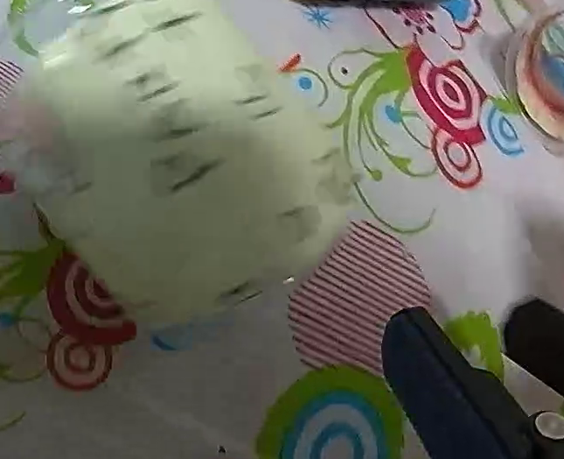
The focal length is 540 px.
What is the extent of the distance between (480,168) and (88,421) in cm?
19.2

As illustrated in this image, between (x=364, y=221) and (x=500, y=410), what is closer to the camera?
(x=500, y=410)

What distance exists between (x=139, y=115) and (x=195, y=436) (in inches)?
3.42

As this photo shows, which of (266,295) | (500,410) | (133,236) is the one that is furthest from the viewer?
(266,295)

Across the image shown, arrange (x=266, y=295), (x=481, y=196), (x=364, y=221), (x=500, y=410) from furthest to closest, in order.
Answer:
(x=481, y=196), (x=364, y=221), (x=266, y=295), (x=500, y=410)

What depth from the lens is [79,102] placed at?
0.321ft

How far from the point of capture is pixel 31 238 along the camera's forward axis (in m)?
0.135

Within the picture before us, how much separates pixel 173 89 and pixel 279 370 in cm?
9.0

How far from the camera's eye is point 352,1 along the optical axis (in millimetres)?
246

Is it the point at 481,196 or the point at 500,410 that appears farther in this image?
the point at 481,196

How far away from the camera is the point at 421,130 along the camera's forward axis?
22.6 centimetres

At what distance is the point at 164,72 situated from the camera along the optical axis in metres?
0.100

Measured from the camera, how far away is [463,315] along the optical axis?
197 millimetres

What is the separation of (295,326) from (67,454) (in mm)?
75

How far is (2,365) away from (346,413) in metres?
0.100

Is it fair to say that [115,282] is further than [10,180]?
No

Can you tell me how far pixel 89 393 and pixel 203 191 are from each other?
0.064 meters

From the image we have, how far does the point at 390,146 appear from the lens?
212mm

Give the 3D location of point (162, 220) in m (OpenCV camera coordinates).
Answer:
(-0.024, -0.002, 0.105)

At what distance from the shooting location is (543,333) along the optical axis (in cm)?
14.2

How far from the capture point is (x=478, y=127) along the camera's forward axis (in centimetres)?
24.9

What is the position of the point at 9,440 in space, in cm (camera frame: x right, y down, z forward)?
(-6.3, 5.5, 11.4)

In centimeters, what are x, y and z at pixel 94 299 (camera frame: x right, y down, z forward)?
(-5.0, 2.0, 13.8)
